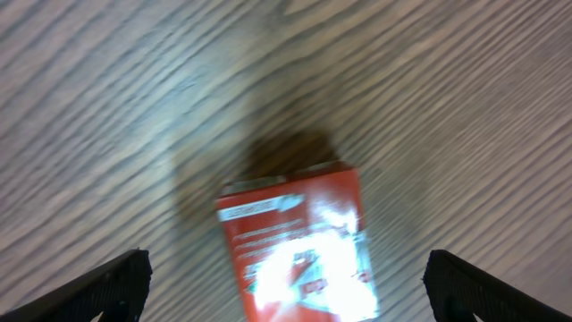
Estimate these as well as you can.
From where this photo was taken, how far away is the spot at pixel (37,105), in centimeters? 14.4 centimeters.
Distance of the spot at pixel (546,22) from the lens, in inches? 6.9 inches.
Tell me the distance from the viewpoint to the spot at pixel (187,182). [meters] 0.162 meters.
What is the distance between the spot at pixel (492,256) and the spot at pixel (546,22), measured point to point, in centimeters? 15.3 centimeters.
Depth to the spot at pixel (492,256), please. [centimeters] 19.9 centimeters.
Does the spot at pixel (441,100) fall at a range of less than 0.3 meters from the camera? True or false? True.
